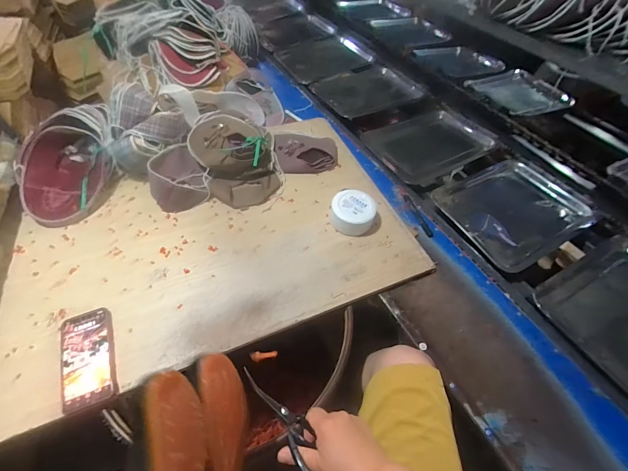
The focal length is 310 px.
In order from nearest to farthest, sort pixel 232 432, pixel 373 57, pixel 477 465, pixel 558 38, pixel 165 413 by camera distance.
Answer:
pixel 165 413
pixel 232 432
pixel 477 465
pixel 558 38
pixel 373 57

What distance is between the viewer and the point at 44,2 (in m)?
1.319

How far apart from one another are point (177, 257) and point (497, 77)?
1.407 m

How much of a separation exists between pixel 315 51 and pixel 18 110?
1108mm

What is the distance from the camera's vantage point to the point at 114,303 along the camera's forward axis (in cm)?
61.3

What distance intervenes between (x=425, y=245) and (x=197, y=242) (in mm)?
537

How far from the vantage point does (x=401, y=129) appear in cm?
103.5

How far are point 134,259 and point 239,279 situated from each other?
0.229m

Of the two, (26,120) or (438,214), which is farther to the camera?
(26,120)

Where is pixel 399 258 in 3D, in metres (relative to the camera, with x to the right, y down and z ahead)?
(0.194, 0.051, 0.709)

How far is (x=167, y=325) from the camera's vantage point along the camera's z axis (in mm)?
592

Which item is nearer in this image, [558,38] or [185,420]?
[185,420]

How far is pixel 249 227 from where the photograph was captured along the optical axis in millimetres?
740

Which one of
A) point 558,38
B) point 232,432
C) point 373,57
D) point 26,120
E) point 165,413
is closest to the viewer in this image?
point 165,413

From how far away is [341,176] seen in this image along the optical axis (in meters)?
0.867

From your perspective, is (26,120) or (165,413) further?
(26,120)

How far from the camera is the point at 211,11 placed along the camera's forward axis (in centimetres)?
102.2

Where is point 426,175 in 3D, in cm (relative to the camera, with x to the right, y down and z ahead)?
(31.2, -16.7, 87.1)

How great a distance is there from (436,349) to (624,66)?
0.664m

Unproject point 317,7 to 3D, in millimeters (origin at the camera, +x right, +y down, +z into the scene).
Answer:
(16, -1182, 1632)

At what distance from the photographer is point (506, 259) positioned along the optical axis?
66.8 centimetres

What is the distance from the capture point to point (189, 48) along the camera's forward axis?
0.882m

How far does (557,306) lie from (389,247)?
0.383 metres
